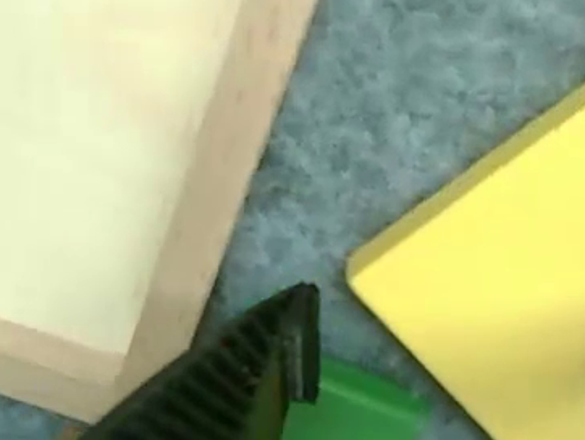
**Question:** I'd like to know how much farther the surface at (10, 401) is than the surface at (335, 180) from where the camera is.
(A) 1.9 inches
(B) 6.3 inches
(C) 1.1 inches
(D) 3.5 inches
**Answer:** C

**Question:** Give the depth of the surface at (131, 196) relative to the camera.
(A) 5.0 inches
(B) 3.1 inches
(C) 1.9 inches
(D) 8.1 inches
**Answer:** A

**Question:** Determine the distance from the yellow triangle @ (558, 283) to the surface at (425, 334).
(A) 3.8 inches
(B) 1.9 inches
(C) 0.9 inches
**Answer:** C

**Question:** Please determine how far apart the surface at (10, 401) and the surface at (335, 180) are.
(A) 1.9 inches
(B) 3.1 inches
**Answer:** B

